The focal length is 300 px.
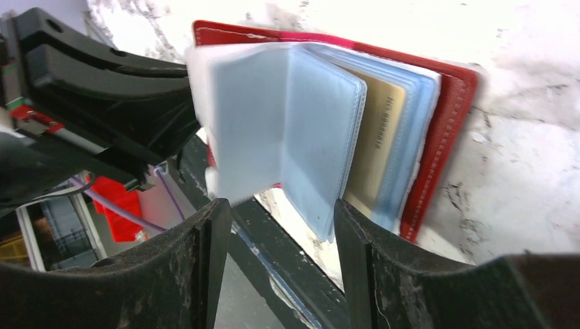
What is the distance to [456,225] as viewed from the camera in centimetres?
13.5

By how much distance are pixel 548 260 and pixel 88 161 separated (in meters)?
0.196

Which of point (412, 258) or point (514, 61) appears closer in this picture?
point (412, 258)

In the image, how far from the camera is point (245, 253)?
12.98 inches

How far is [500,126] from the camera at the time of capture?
109mm

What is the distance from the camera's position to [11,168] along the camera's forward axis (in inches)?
6.27

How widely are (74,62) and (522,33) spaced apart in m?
0.190

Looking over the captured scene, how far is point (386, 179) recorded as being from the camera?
5.31 inches

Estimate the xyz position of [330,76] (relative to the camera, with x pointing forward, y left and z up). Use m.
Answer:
(0.126, -0.016, 0.038)

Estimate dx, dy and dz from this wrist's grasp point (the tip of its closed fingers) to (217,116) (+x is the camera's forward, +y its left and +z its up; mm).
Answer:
(0, 32, 44)

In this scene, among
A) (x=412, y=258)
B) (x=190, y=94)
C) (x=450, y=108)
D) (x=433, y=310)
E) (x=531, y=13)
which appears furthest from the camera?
(x=190, y=94)

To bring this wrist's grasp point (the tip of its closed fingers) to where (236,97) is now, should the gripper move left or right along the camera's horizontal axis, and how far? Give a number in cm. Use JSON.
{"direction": "left", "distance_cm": 2.2}

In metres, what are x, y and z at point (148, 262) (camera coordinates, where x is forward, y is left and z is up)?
(0.071, 0.034, -0.023)

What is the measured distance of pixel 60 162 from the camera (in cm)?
16.6

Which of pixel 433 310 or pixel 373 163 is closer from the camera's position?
pixel 433 310

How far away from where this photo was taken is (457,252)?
0.139 metres

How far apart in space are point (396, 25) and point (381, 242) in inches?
3.64

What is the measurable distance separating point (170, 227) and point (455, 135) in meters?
0.555

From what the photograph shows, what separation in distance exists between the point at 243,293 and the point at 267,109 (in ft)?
0.993

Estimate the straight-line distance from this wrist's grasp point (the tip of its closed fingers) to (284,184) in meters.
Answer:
0.039

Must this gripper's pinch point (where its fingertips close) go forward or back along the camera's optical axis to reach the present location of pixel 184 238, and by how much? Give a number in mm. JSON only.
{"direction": "back", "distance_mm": 58}

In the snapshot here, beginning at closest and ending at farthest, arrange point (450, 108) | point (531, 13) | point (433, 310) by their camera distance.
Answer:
point (433, 310) < point (531, 13) < point (450, 108)

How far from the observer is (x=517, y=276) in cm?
3.2

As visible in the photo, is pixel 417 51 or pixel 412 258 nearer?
pixel 412 258

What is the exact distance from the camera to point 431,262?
0.067 m

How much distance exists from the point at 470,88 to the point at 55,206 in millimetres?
2766

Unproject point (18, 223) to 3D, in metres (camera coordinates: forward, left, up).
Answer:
(2.064, 1.921, -0.404)
